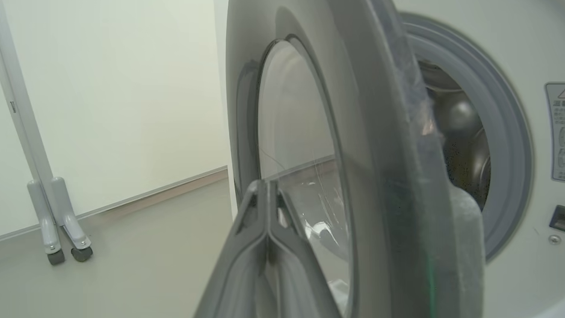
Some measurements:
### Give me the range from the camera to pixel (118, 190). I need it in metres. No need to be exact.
1.04 metres.

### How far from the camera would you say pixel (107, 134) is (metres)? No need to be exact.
0.97 metres.

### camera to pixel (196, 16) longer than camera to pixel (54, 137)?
Yes.

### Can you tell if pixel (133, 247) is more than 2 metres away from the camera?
No.

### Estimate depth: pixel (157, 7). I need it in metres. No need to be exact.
0.96 metres.

